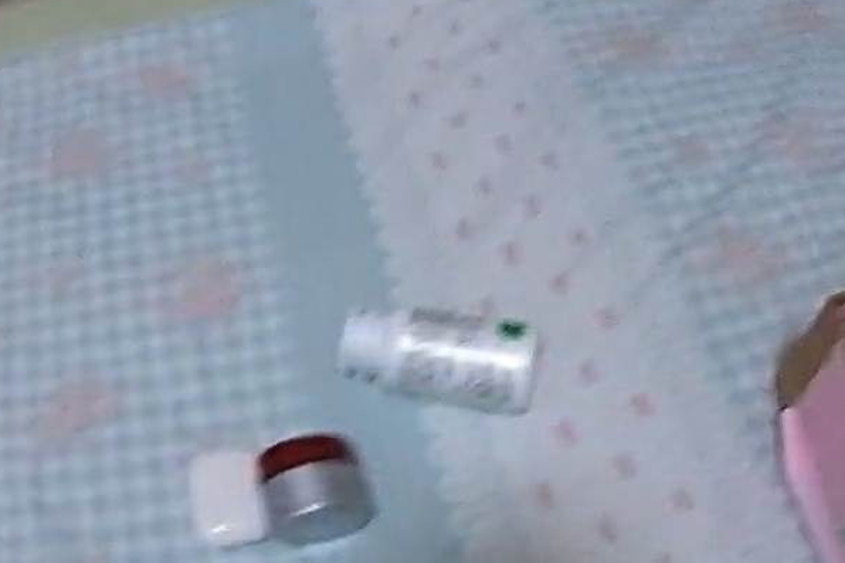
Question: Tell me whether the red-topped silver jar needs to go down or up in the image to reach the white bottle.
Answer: Up.

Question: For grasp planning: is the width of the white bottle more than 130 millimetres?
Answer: No.

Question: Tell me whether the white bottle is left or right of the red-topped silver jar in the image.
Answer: Right.

